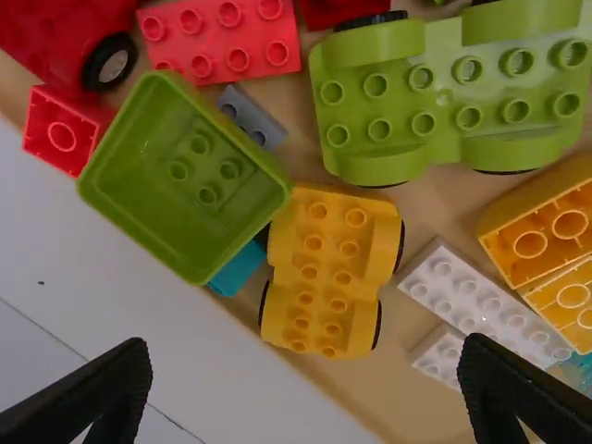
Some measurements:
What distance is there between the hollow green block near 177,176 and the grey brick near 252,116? 4.2 cm
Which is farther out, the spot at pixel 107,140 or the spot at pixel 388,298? The spot at pixel 388,298
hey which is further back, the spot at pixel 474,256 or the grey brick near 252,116 The spot at pixel 474,256
